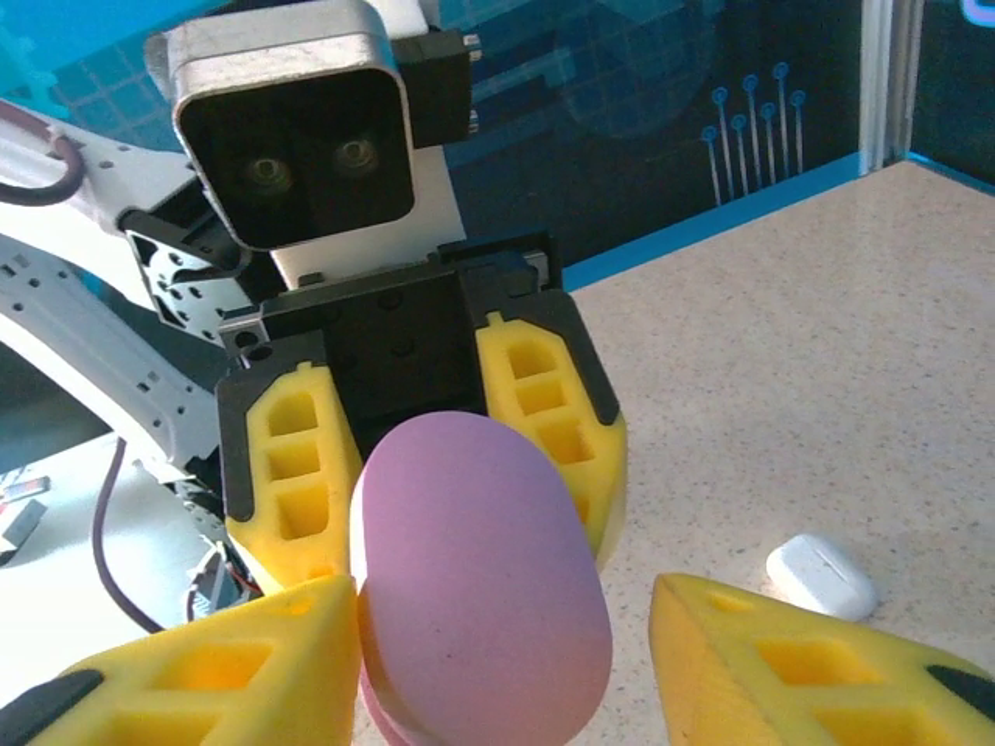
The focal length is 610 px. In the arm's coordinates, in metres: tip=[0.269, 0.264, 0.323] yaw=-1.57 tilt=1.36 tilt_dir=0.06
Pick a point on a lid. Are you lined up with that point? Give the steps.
Lid: at (474, 577)
Where the gripper would land, going straight down: (508, 605)
Error right in the image: about -0.004 m
Error up in the image: about 0.001 m
Image right, in the arm's axes = (cos(yaw), sin(yaw)) = (cos(-1.57), sin(-1.57)) = (0.001, -1.000)
Image up, in the arm's axes = (-sin(yaw), cos(yaw)) = (1.000, 0.001)
Move = error right * image right + error up * image up = -0.004 * (0.001, -1.000) + 0.001 * (1.000, 0.001) = (0.001, 0.004) m
New position = tip + move = (0.269, 0.264) + (0.001, 0.004) = (0.270, 0.268) m
Distance to move = sqrt(0.001^2 + 0.004^2) = 0.004 m
Lined up (within 0.02 m)? 0.004 < 0.02, so yes
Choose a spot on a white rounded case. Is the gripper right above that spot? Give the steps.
White rounded case: at (824, 577)
Where the gripper would land, going straight down: (508, 605)
Error right in the image: about 0.113 m
Error up in the image: about 0.160 m
Image right, in the arm's axes = (cos(yaw), sin(yaw)) = (cos(-1.57), sin(-1.57)) = (0.001, -1.000)
Image up, in the arm's axes = (-sin(yaw), cos(yaw)) = (1.000, 0.001)
Move = error right * image right + error up * image up = 0.113 * (0.001, -1.000) + 0.160 * (1.000, 0.001) = (0.160, -0.113) m
New position = tip + move = (0.269, 0.264) + (0.160, -0.113) = (0.429, 0.151) m
Distance to move = sqrt(0.160^2 + (-0.113)^2) = 0.196 m
Lined up (within 0.02 m)? 0.196 >= 0.02, so no
